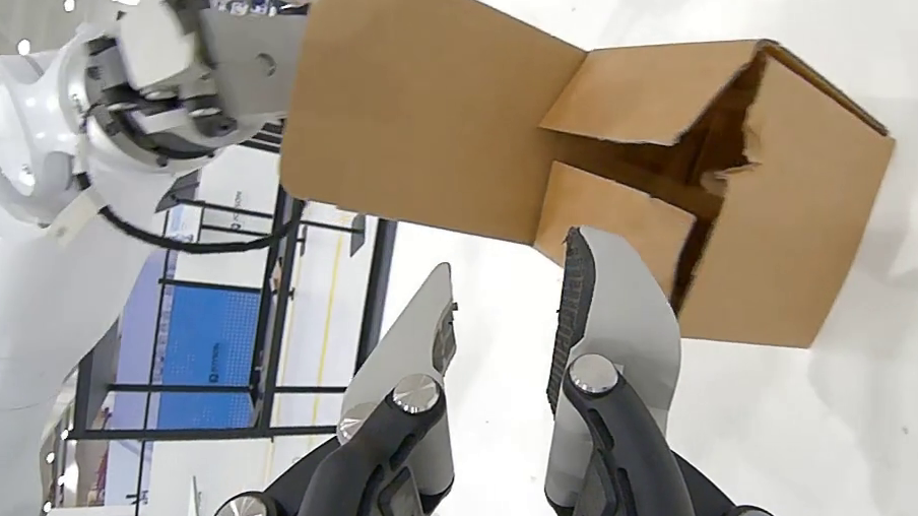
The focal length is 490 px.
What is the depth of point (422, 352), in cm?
9.9
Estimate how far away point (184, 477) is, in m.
3.655
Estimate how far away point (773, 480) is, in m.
0.184
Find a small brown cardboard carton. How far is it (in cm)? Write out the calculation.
Pixel: (433, 107)
Opposite edges: (306, 37), (861, 236)
Apparent size = √((861 - 306)² + (236 - 37)²) = 590 px
Real size ≈ 19.8 cm
Distance = focal length · real size / apparent size = 490 · 19.8 / 590 = 16.4 cm
